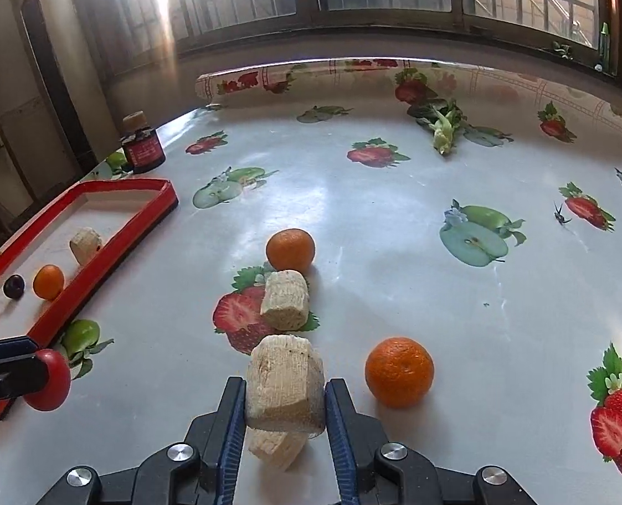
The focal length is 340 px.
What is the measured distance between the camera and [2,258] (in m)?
0.30

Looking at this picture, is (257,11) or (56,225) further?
(257,11)

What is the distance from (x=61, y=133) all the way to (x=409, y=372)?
223.2 centimetres

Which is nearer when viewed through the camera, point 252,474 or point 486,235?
point 252,474

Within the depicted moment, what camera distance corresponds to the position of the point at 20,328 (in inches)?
9.39

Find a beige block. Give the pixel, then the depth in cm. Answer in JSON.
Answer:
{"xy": [287, 390], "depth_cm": 10.3}

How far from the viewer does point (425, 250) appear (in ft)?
0.85

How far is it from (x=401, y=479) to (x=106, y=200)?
47.0 cm

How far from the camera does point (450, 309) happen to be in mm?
213

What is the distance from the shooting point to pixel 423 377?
15.3 cm

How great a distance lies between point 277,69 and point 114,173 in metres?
0.33

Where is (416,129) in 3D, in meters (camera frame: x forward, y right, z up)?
(0.458, 0.153, 0.181)

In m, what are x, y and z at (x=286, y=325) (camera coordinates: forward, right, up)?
(0.208, -0.015, -0.045)

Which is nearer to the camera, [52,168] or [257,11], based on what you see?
[257,11]

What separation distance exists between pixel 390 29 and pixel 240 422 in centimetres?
138.3

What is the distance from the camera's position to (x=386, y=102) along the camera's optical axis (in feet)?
1.82

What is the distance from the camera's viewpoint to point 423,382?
0.501ft

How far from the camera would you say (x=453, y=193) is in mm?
319
